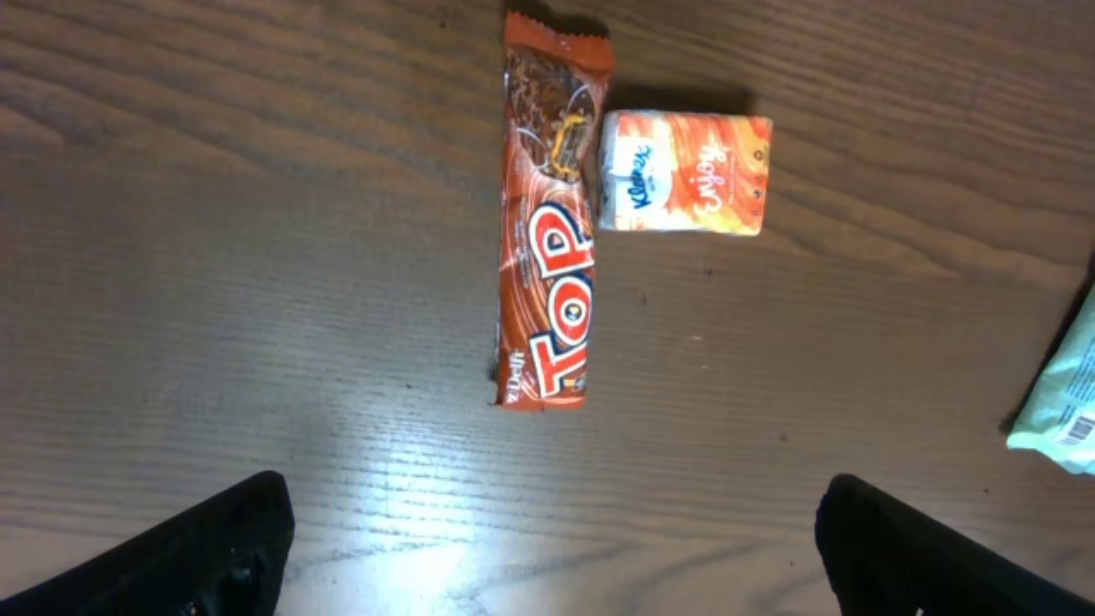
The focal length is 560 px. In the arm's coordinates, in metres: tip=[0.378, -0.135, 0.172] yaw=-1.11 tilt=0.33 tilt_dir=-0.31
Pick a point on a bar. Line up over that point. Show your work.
Bar: at (548, 225)
Going straight down, the gripper lands at: (462, 298)
Error right in the image ~ 0.036 m
Error up in the image ~ 0.036 m
Image right, in the arm's axes = (cos(yaw), sin(yaw)) = (cos(-1.11), sin(-1.11)) = (0.445, -0.896)
Image up, in the arm's axes = (-sin(yaw), cos(yaw)) = (0.896, 0.445)
Move = error right * image right + error up * image up = 0.036 * (0.445, -0.896) + 0.036 * (0.896, 0.445) = (0.048, -0.016) m
Target = tip + move = (0.378, -0.135) + (0.048, -0.016) = (0.426, -0.151) m
Length of the move = sqrt(0.048**2 + (-0.016)**2) = 0.051 m
Lined up before the move (within 0.02 m)? 0.051 >= 0.02, so no
